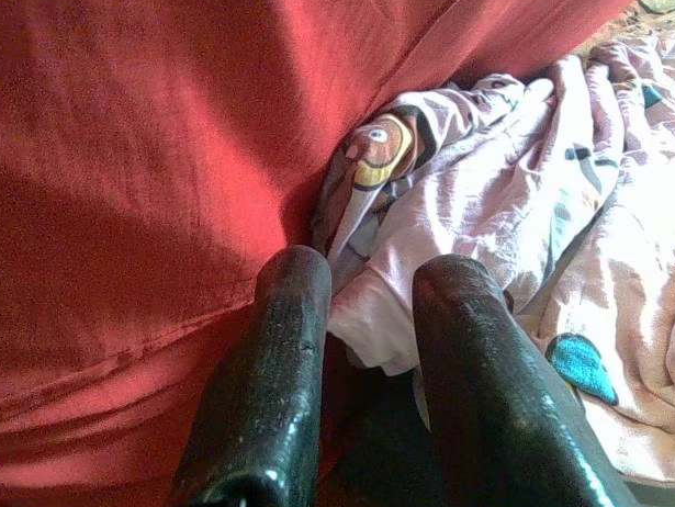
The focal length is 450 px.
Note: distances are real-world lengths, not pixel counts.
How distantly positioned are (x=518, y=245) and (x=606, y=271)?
76 mm

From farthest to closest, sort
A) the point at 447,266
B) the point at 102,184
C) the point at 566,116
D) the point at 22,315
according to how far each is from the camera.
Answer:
the point at 566,116, the point at 22,315, the point at 102,184, the point at 447,266

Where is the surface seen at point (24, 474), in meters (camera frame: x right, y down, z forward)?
(-0.167, 0.118, 0.236)

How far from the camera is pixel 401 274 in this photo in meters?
0.30

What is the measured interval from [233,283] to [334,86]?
10.8 centimetres

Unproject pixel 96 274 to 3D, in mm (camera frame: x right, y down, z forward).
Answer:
(-87, 8, 158)

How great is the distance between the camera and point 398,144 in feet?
0.99

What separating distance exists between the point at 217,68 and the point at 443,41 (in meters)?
0.20

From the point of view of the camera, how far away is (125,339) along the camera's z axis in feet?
0.67

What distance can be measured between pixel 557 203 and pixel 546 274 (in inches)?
2.56

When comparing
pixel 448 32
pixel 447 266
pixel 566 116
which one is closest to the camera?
pixel 447 266

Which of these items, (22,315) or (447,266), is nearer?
(447,266)

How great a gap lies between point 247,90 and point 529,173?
26.4 cm

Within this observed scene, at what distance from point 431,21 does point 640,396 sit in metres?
0.27

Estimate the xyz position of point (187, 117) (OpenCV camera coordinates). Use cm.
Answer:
(-4.6, -4.1, 13.4)

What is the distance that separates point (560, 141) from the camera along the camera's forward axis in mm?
385

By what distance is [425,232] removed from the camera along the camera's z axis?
30.9 cm

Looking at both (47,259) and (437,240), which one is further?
(437,240)

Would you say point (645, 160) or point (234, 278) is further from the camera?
point (645, 160)

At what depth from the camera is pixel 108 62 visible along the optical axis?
105 millimetres

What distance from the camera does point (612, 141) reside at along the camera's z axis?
0.45 m

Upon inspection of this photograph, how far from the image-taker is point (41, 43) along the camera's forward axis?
93mm

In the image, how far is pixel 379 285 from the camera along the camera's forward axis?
0.984 ft
